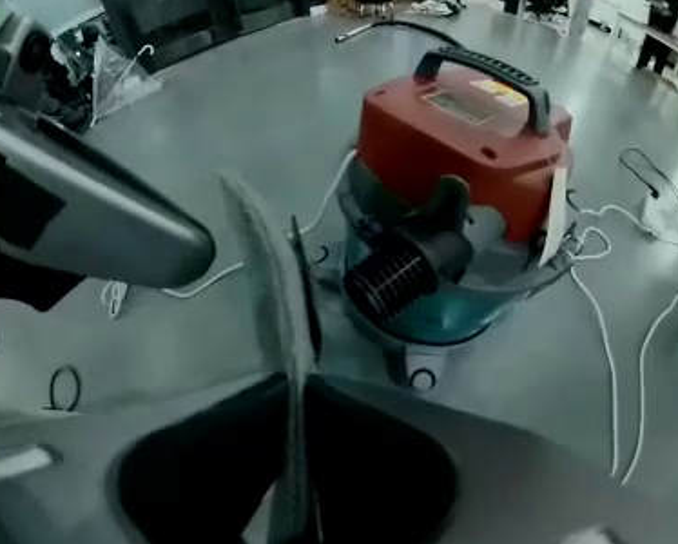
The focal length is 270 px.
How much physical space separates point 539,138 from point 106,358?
891 millimetres

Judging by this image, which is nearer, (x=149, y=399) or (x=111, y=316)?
(x=149, y=399)

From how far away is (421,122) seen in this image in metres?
0.20

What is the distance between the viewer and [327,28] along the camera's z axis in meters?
1.69

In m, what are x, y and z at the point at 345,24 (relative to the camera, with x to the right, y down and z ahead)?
(0.122, -1.990, 1.718)

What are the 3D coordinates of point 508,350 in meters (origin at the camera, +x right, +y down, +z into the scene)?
(0.352, 0.167, 0.534)

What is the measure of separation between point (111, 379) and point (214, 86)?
1.54m

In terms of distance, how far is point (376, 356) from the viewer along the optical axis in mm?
542

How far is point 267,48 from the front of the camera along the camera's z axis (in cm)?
152.3

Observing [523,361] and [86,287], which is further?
[86,287]

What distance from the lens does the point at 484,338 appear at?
1.802 ft

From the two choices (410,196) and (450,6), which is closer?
(410,196)

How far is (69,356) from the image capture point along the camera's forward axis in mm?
530

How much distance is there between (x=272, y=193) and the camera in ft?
2.57

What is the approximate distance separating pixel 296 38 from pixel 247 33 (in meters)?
0.65

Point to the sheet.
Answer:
(283, 305)

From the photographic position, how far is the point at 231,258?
671mm

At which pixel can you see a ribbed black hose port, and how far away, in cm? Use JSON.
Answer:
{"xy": [397, 276], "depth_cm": 18.7}

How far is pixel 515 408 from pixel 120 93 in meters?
2.32
